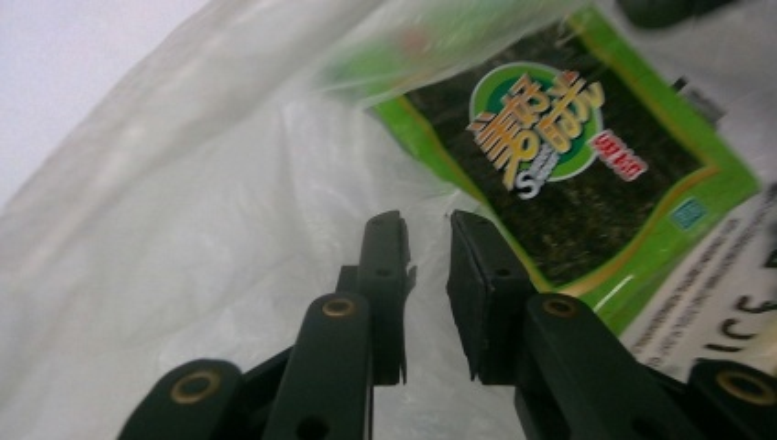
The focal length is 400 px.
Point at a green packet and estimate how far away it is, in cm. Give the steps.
Pixel: (558, 131)
Edges: (486, 61), (675, 260)
Size in pixels = sqrt((675 - 486)**2 + (260 - 61)**2) = 274 px
True size ~ 10.2 cm
Distance from the camera = focal length * true size / size in pixels = 400 * 10.2 / 274 = 14.9 cm
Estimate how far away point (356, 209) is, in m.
0.129
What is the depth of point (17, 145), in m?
0.148
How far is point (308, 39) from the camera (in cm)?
16.4
